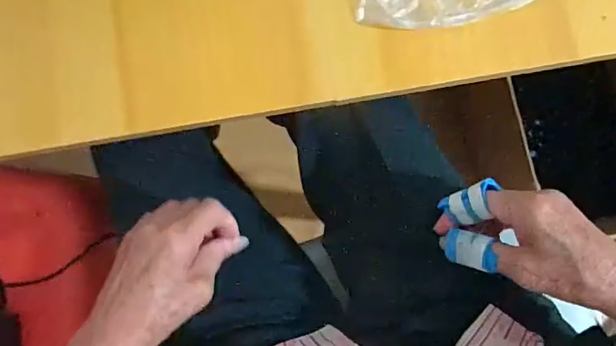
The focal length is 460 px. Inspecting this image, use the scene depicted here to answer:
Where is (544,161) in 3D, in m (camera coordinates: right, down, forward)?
(0.402, -0.019, 0.757)

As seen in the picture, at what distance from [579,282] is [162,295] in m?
0.266

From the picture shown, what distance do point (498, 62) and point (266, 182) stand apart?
0.478 metres

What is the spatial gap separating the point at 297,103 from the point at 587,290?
9.82 inches

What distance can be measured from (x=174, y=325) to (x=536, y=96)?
2.232 feet

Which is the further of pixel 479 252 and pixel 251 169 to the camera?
pixel 251 169

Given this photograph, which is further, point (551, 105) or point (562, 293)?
point (551, 105)

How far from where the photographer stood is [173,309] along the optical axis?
0.311 meters

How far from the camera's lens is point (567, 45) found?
357 millimetres

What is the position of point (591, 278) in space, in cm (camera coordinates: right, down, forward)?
(17.2, 6.5, 26.7)

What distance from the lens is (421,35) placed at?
363 millimetres

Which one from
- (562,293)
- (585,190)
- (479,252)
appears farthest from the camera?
(585,190)

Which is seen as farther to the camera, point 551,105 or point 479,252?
point 551,105

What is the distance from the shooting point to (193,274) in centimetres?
32.1

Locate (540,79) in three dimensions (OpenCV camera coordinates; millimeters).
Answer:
(384, -153, 739)

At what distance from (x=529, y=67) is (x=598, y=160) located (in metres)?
0.459

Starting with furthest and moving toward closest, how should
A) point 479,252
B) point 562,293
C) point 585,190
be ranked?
point 585,190 > point 479,252 > point 562,293

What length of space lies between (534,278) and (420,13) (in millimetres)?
216

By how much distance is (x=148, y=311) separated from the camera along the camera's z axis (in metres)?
0.302

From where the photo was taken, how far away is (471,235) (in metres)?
0.324

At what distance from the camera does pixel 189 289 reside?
1.045 feet

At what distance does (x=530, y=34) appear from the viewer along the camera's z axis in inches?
14.15

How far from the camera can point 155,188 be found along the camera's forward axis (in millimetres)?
488
